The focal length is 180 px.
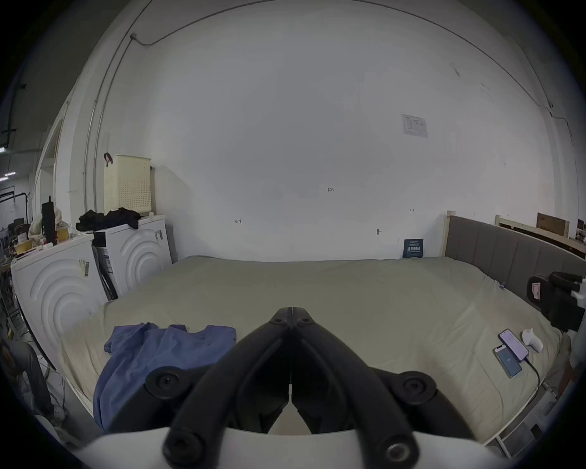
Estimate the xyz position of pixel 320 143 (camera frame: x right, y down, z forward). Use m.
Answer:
(0.179, -0.600, 1.074)

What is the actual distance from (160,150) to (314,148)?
129.6cm

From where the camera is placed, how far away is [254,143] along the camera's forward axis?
110.9 centimetres

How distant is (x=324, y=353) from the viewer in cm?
6.6

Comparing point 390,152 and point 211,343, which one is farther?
point 390,152

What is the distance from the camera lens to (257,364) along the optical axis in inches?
2.39

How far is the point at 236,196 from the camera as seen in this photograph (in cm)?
119.9

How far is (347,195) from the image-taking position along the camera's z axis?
3.715 feet

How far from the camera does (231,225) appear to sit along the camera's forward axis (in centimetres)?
124.5

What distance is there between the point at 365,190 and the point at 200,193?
1.187 metres

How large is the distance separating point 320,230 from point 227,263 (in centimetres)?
66.0

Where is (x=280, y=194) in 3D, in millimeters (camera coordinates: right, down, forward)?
(-81, -266, 1170)

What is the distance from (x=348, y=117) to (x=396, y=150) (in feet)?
1.314

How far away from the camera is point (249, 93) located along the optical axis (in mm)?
1021

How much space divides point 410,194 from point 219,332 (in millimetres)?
1368

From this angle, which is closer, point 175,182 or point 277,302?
point 277,302

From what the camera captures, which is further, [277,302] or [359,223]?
[359,223]

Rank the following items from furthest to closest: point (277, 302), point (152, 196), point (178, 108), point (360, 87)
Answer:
point (152, 196), point (178, 108), point (360, 87), point (277, 302)

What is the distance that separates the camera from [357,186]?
111.3 cm

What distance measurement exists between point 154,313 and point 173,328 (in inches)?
7.52

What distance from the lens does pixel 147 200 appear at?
3.732 feet

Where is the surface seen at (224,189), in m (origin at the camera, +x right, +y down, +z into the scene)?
(-0.488, -0.319, 1.196)

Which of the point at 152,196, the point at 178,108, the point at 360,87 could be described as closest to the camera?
the point at 360,87
